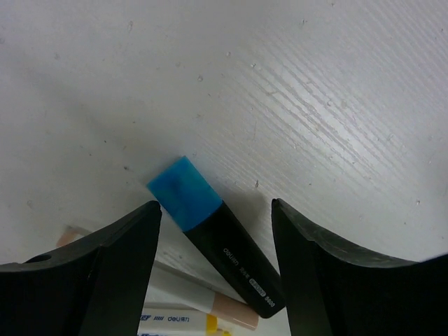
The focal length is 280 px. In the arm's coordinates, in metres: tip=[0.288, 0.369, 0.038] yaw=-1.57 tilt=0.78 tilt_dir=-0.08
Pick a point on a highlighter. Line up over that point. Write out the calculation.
Highlighter: at (206, 220)
Where the gripper would land: (215, 205)
Error right in the picture ~ -0.006 m
Error up in the picture ~ -0.006 m
Picture right, in the arm's axes = (cos(yaw), sin(yaw)) = (cos(-1.57), sin(-1.57)) = (0.001, -1.000)
Picture up, in the arm's axes = (-sin(yaw), cos(yaw)) = (1.000, 0.001)
Move = error right * picture right + error up * picture up = -0.006 * (0.001, -1.000) + (-0.006) * (1.000, 0.001) = (-0.006, 0.006) m
Target = tip + move = (0.288, 0.369) + (-0.006, 0.006) = (0.282, 0.375) m
Distance to move = sqrt((-0.006)**2 + 0.006**2) = 0.008 m
Lined up to begin with (within 0.02 m)? 0.008 < 0.02, so yes
